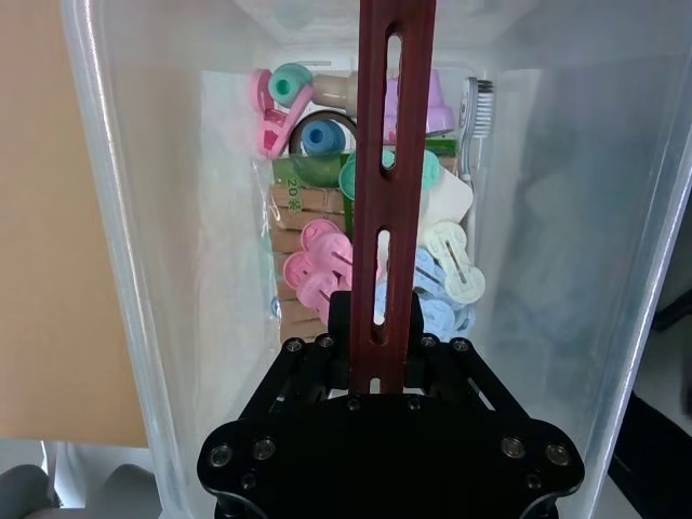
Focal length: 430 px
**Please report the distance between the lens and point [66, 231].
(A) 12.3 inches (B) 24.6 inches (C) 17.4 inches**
C

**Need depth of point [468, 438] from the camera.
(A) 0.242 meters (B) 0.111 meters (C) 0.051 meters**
B

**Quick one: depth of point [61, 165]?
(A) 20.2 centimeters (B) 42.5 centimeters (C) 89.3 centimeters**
B

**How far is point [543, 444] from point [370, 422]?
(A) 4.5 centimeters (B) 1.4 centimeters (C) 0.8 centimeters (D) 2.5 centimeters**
A

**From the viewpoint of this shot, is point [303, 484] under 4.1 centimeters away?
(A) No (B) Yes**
A

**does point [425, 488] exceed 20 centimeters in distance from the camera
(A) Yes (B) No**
B

